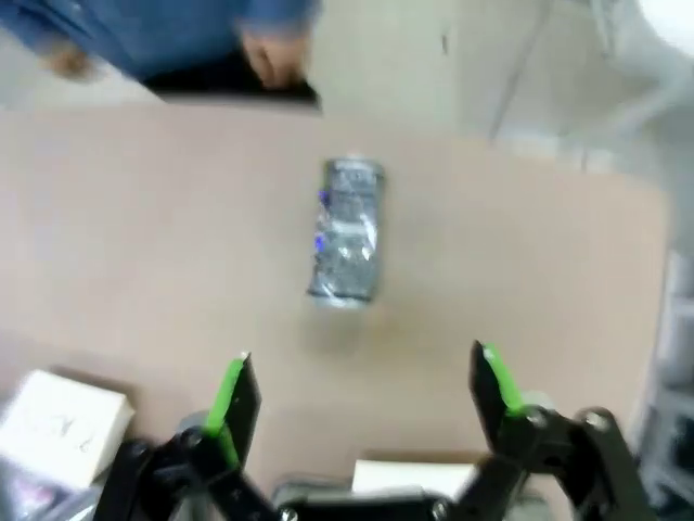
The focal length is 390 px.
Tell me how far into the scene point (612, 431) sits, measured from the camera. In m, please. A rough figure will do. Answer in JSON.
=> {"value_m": 0.08}
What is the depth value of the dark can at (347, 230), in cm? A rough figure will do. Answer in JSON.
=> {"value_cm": 29}
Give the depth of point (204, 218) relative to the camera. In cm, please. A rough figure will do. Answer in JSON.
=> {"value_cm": 33}
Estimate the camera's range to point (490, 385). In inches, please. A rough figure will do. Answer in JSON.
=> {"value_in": 5}
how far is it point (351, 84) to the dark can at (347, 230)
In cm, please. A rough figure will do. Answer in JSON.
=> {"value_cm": 102}
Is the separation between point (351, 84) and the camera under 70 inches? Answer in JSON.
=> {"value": true}
